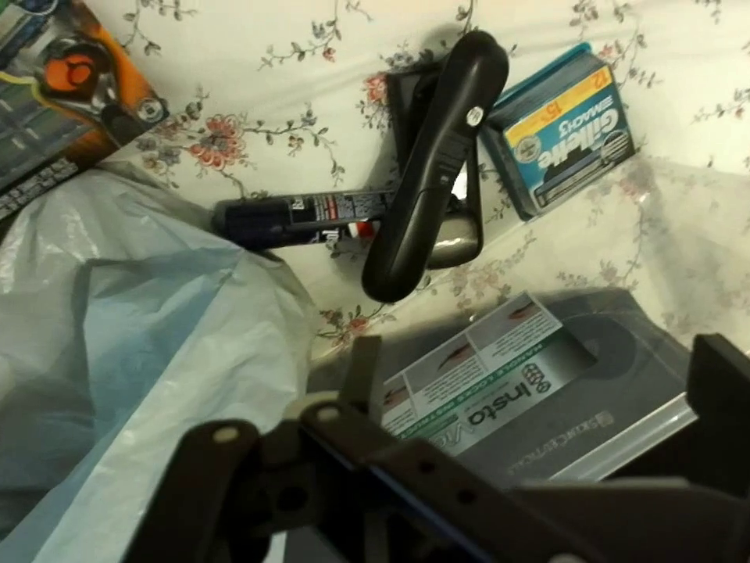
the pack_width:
3.9 inches
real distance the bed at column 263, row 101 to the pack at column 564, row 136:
8.3 inches
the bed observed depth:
15.1 inches
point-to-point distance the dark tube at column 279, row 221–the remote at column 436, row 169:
4.6 inches
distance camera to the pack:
16.2 inches
